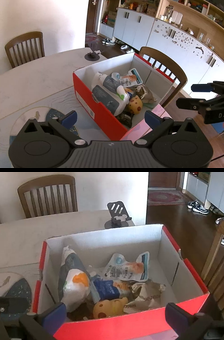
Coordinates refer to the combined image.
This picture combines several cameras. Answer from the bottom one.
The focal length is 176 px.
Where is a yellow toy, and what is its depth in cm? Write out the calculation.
Pixel: (109, 307)
Edges: (92, 310), (125, 306)
Span in pixels = √((125 − 92)² + (310 − 306)²) = 33 px
Real span ≈ 5.7 cm
Depth = focal length × real span ÷ span in pixels = 176 × 5.7 ÷ 33 = 30.4 cm
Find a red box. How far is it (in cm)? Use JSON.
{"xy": [120, 329], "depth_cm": 25.9}
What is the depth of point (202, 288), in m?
0.27
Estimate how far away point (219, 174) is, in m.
1.76
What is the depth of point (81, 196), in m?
1.26
